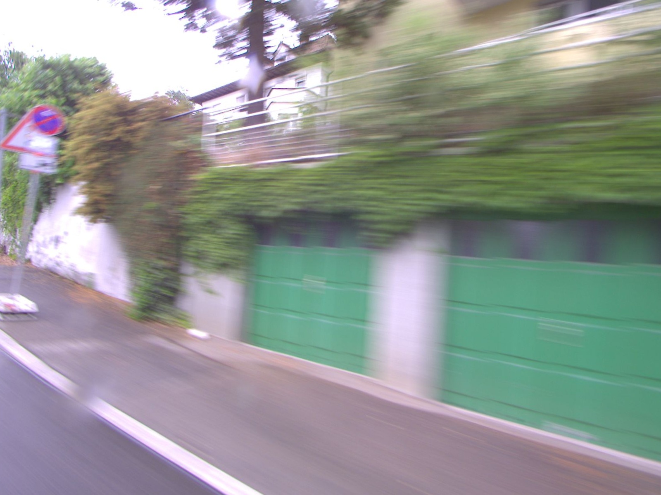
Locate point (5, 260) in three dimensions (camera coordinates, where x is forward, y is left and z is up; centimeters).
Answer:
(1233, 990, -40)

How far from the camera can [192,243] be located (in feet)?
22.6

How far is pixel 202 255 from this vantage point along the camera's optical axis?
6.72 m

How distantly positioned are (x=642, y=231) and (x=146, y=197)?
6856mm

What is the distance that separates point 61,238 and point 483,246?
10075 millimetres

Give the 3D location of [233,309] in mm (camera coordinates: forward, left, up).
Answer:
(6199, 1488, -919)

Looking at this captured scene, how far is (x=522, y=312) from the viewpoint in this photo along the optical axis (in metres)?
4.23

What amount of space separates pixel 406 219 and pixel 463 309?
1154 millimetres

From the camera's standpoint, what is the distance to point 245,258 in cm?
626

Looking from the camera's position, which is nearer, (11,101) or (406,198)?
(406,198)

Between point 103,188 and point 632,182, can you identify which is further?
point 103,188

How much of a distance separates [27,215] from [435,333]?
12.5 meters

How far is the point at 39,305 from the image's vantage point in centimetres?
677

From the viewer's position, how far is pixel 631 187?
11.7 ft

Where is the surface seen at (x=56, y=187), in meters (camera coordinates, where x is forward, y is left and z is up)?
(10.43, 7.02, 1.48)

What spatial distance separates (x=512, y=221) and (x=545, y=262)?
52cm

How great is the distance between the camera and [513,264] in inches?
169

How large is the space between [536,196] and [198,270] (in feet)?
16.7

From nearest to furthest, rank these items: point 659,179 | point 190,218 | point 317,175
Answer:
1. point 659,179
2. point 317,175
3. point 190,218

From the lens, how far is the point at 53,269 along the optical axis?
1028 cm

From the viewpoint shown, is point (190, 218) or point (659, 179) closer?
point (659, 179)

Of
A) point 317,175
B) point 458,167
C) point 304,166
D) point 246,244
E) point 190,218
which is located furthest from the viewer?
point 190,218

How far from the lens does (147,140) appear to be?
24.9 feet
